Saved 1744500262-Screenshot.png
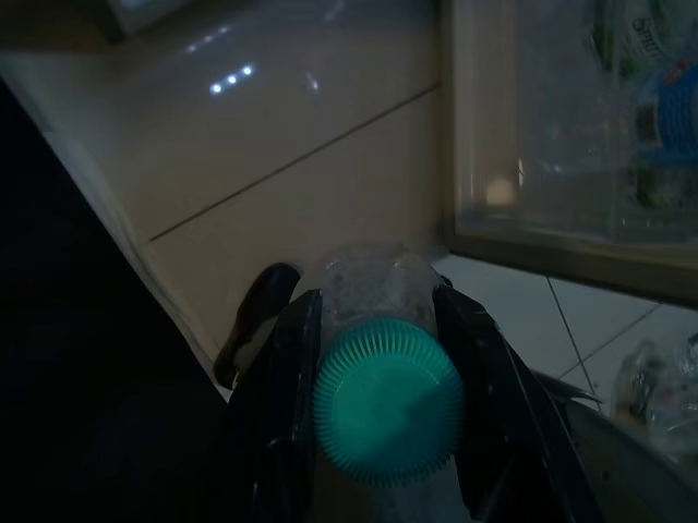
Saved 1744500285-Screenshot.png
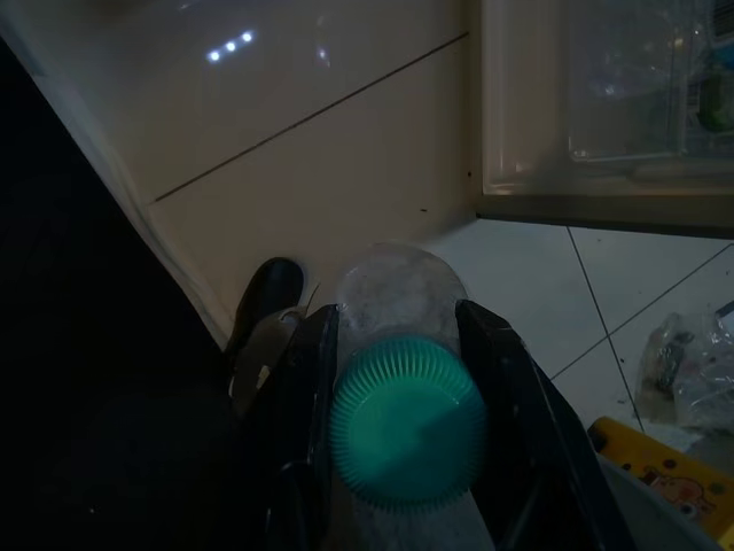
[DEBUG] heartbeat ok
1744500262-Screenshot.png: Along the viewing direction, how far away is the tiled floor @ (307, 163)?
It's about 26.3 inches away.
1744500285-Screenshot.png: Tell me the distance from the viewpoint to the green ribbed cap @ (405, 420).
I'd estimate 3.0 inches.
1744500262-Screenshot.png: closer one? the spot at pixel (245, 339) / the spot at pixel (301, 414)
Pretty sure it's the spot at pixel (301, 414).
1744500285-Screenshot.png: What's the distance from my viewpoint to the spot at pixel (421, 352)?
The depth is 3.0 inches.
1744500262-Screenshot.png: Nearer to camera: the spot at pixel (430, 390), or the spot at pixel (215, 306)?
Closer: the spot at pixel (430, 390)
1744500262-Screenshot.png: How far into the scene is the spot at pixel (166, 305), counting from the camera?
Maybe 25.8 inches.
